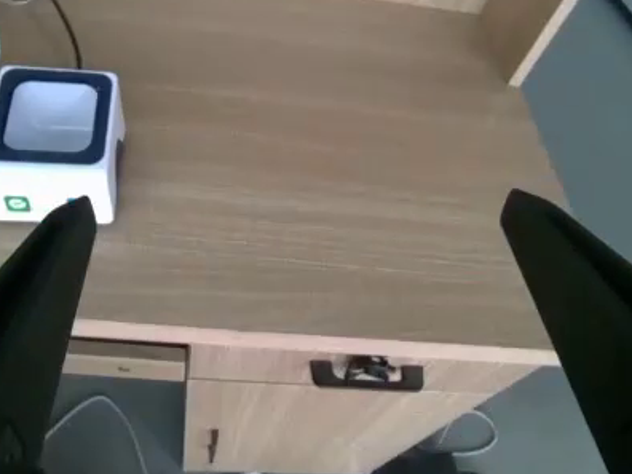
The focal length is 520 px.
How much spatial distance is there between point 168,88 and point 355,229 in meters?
0.238

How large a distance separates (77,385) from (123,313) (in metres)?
0.760

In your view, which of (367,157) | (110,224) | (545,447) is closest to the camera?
(110,224)

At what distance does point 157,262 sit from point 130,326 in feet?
0.186

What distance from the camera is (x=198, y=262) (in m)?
0.419

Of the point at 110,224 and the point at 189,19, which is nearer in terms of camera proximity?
the point at 110,224

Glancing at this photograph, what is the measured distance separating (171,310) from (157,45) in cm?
31.6

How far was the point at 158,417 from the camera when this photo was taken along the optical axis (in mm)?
1014

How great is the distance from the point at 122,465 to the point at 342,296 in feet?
2.484

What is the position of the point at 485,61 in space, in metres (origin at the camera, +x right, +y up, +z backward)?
(0.209, 0.219, -0.677)

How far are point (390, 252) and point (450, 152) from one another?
157mm

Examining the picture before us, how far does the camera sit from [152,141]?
475mm

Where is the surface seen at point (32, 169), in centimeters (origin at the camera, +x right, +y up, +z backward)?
(-20.6, 4.9, -35.8)

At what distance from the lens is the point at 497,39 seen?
0.681 meters

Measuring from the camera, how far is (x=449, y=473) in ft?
3.816

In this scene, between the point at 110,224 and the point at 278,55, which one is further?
the point at 278,55

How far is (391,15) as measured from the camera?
2.265ft

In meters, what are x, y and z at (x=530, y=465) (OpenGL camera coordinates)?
(0.484, -0.520, -1.246)

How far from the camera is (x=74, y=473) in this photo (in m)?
0.928

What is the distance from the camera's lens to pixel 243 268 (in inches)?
16.82

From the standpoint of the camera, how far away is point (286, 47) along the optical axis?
60.0 centimetres

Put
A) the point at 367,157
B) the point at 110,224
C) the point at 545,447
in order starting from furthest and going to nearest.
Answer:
the point at 545,447 > the point at 367,157 > the point at 110,224
